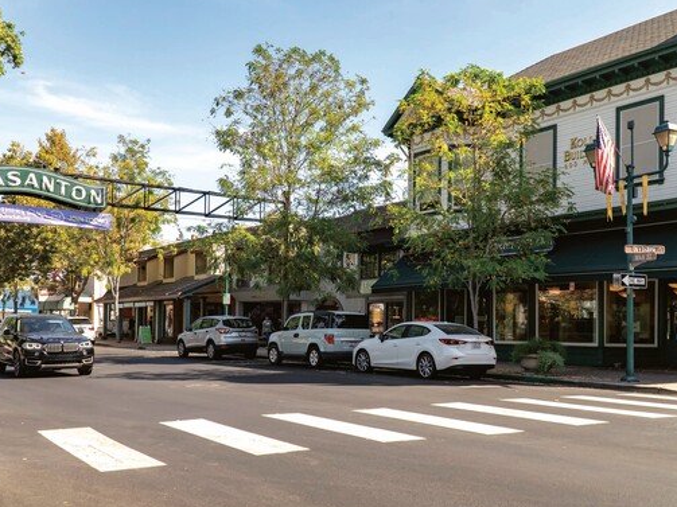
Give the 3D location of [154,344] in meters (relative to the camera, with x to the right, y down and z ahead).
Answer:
(-10.99, 5.45, 43.59)

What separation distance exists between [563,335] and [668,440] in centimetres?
1377

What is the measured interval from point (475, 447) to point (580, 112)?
1663 centimetres

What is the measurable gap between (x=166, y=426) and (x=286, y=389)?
18.1ft

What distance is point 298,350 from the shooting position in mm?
23499

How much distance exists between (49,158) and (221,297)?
13.8 meters

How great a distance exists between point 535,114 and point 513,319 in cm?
671

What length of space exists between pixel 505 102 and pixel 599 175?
3.47 meters

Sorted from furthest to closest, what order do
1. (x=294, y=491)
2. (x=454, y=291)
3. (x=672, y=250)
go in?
(x=454, y=291)
(x=672, y=250)
(x=294, y=491)

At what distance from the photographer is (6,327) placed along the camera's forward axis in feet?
64.4

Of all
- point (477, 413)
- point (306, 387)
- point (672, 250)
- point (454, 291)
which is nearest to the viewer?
point (477, 413)

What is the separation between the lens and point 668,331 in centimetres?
2064

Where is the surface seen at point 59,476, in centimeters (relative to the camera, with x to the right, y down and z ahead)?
(-268, 215, 703)

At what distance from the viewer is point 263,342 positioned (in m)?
34.9

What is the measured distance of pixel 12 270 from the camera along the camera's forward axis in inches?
1923

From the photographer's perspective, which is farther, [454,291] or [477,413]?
[454,291]

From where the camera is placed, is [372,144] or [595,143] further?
[372,144]

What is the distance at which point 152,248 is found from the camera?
5107cm

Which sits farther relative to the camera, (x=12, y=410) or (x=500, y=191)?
(x=500, y=191)

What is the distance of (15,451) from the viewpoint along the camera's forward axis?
8368mm

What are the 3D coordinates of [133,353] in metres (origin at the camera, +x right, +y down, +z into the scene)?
(-9.54, 4.64, 34.10)

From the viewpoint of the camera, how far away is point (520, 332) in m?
23.9

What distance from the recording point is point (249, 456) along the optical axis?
7983 mm
